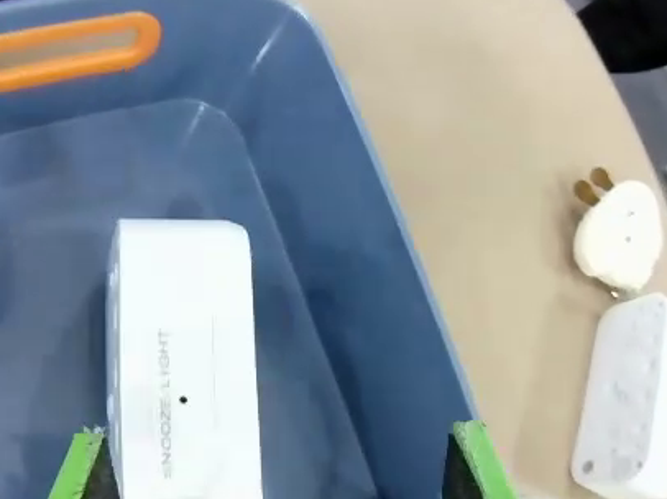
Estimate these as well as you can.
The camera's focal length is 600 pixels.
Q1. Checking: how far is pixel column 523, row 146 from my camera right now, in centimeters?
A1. approximately 43.1 centimeters

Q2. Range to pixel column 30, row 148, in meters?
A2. approximately 0.255 meters

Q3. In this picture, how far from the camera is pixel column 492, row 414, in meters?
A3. approximately 0.343 meters

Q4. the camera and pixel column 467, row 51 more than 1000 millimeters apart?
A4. no

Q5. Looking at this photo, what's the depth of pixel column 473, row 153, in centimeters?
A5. approximately 40.2 centimeters

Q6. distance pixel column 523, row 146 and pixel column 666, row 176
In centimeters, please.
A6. approximately 218.8 centimeters

